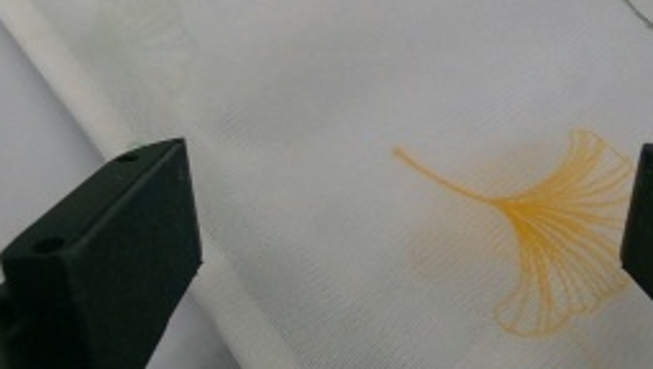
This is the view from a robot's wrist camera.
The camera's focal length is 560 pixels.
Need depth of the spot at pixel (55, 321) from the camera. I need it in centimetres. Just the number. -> 7.0
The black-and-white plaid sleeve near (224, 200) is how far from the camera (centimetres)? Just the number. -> Not in the image.
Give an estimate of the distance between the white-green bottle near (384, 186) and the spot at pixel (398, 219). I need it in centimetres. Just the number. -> White-green bottle not visible.
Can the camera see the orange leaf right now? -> Yes.
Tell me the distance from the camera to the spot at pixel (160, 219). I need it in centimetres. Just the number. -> 8.9
